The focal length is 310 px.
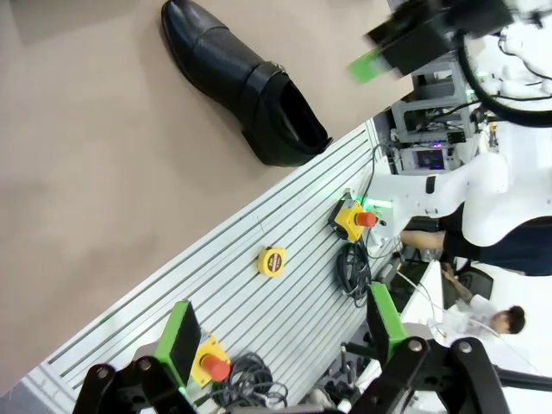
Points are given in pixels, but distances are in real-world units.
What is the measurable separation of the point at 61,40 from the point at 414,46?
1.124 ft

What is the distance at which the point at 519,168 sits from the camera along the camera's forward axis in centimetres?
225.9

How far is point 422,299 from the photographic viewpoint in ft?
3.481

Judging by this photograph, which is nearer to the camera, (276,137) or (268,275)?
(276,137)

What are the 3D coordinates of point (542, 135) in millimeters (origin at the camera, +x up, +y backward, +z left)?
(714, -2104, -2490)

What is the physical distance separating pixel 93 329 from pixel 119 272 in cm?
19.1

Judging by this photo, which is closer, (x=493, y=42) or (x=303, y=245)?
(x=303, y=245)

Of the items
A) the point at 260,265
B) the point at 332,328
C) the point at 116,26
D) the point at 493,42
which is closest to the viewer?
the point at 116,26

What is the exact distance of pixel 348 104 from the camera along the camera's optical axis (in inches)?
23.11

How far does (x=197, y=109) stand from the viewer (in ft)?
1.199

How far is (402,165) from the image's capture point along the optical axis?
2.819 m

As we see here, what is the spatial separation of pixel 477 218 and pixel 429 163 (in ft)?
7.221

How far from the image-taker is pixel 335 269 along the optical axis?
0.818 metres

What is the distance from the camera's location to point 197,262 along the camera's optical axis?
537mm

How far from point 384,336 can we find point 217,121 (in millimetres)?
348

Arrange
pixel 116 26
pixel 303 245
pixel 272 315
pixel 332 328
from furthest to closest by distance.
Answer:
pixel 332 328
pixel 303 245
pixel 272 315
pixel 116 26

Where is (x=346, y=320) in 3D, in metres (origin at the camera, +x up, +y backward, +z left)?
(-0.319, -0.875, -0.206)

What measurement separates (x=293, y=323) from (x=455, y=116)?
7.821ft

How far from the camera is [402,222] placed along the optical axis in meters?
0.845

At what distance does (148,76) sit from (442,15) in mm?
310

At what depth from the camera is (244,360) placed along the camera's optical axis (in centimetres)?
61.2

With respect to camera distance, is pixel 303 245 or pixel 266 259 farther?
pixel 303 245

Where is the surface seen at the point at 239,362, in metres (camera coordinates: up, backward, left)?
(-0.313, -0.599, 0.077)
